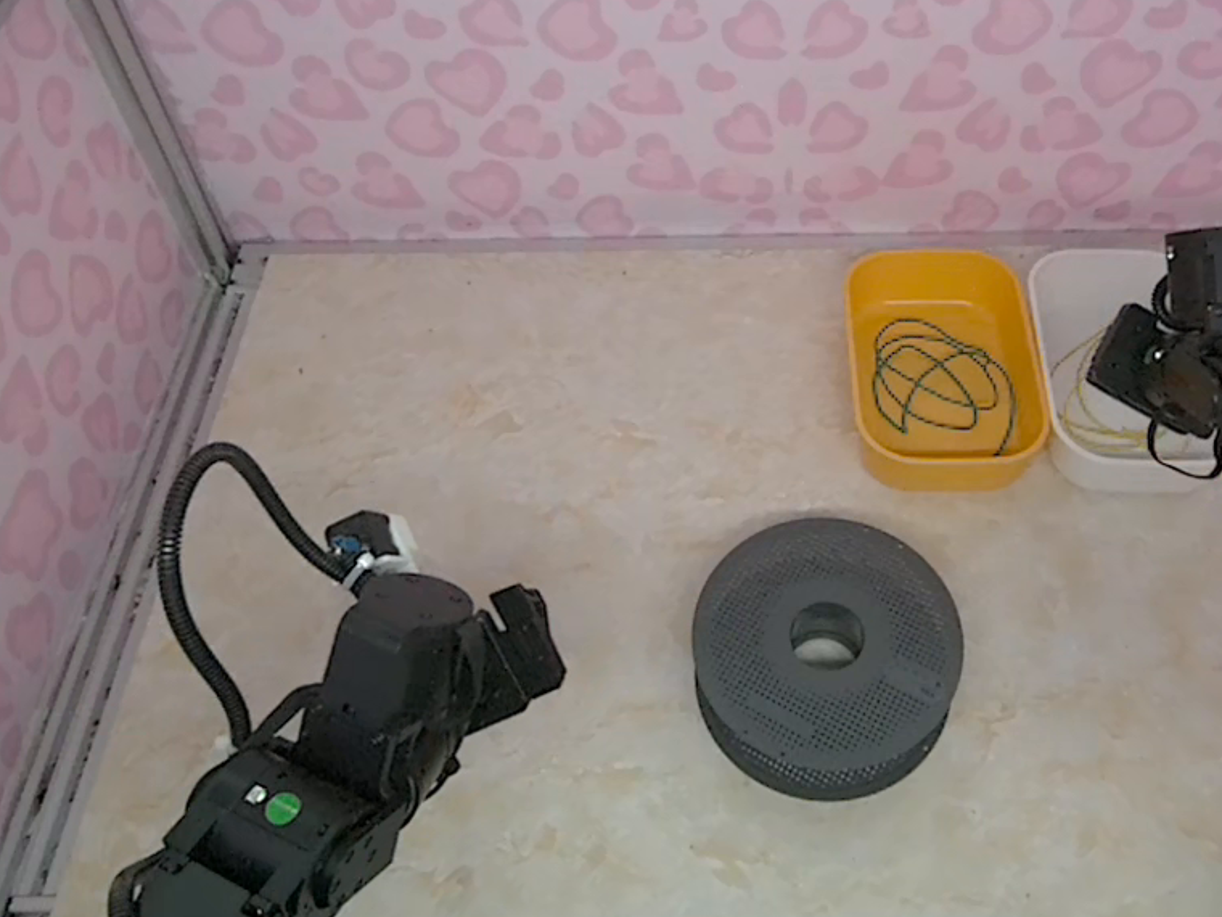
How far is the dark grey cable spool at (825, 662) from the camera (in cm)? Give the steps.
Actual size ≈ 20.1 cm
Opposite edges: (687, 662), (963, 662)
Apparent size = 963 − 687 = 276 px
Focal length ≈ 1200 px
Depth = focal length × actual size / apparent size = 1200 × 20.1 / 276 = 87.4 cm
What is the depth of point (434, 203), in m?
1.227
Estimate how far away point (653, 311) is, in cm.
118.5
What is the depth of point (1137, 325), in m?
0.886
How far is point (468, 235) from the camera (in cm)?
126.2
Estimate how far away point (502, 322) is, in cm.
118.1
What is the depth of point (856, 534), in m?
0.942
